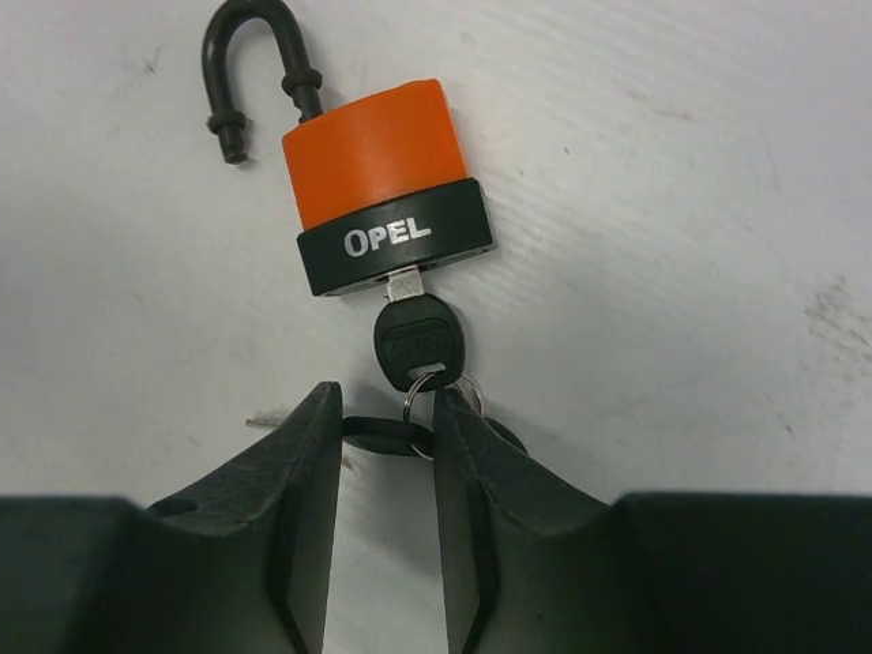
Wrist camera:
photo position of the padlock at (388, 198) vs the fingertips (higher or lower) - higher
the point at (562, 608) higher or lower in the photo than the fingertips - lower
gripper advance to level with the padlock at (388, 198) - 2.6 cm
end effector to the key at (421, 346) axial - 0.7 cm
